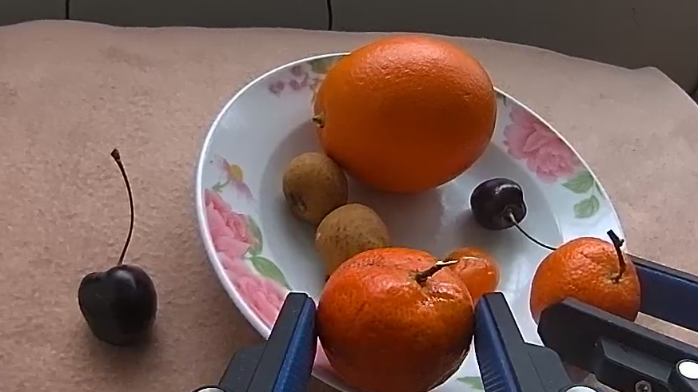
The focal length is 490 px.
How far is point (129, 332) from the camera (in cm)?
13.4
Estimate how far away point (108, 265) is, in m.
0.16
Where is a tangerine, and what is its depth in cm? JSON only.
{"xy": [403, 112], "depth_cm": 17.9}
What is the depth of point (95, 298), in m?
0.13
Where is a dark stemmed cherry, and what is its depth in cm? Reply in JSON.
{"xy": [118, 299], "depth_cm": 13.2}
